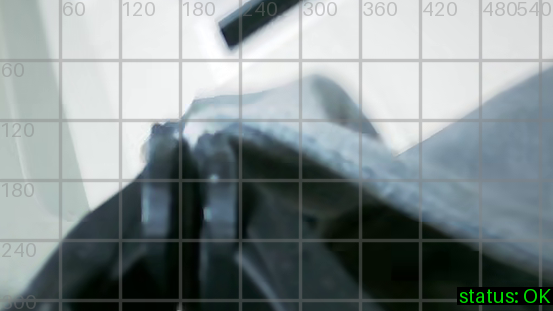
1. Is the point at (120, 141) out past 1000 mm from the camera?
No.
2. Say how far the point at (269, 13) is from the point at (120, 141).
196 mm.
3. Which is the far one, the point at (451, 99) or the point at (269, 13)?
The point at (269, 13).
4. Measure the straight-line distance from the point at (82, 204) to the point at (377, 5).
330 mm.
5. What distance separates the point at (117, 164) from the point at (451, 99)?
303 mm.
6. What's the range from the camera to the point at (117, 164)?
483 mm.
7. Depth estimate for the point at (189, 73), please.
510 mm.
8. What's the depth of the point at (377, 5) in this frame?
484 mm.
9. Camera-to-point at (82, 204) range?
464 mm.
